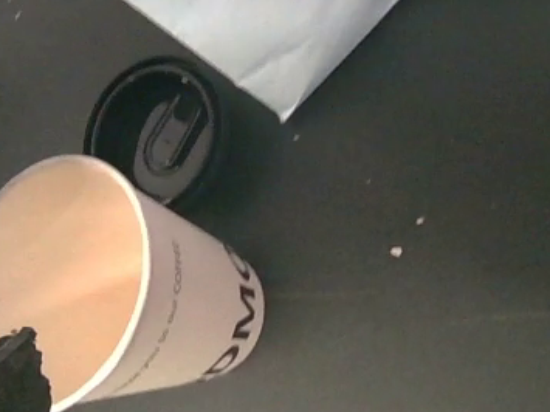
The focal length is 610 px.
As seen in the frame, should the black lid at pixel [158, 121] be carried up or down to reach the cream paper coffee cup?
down
The black lid is where the cream paper coffee cup needs to go. Does it have to move closer to the camera or farther from the camera?
farther
are your jaws right of the black lid? Answer yes or no.
Yes
Along the horizontal axis, is the end effector right of the cream paper coffee cup? Answer yes or no.
Yes
